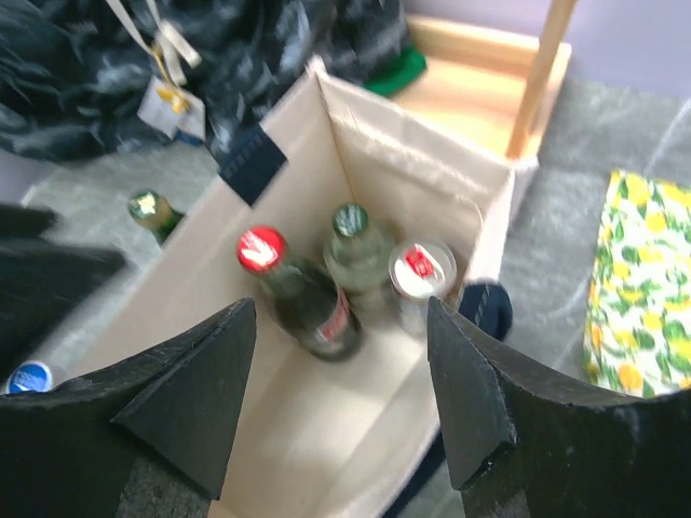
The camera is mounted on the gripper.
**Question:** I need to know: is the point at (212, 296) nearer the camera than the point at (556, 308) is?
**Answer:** yep

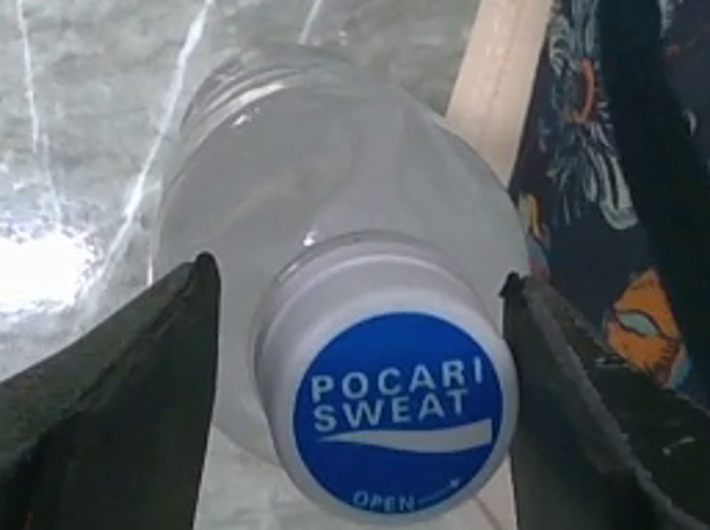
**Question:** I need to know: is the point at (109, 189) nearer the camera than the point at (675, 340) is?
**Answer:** nope

